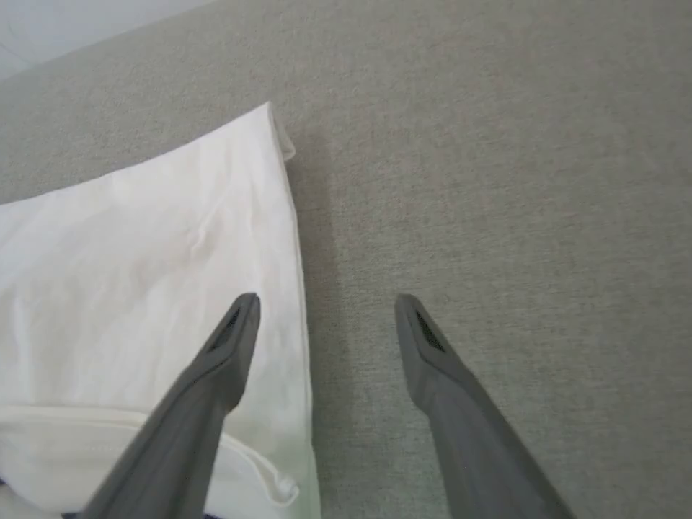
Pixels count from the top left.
<question>In this picture, how far from the camera is point (x=411, y=83)?</question>
<answer>21.5 centimetres</answer>
<question>What distance separates point (x=196, y=423) from the camera?</question>
<answer>6.5 centimetres</answer>
<question>What's the camera depth reading for point (x=488, y=115)?</question>
<answer>19.5 centimetres</answer>
<question>In this photo, does point (x=233, y=94) lie less than 10 centimetres from the point the shot was taken from? True or false?</question>
<answer>False</answer>
<question>Which of point (x=415, y=357) and point (x=647, y=341) is at the greater distance from the camera?</question>
<answer>Point (x=647, y=341)</answer>
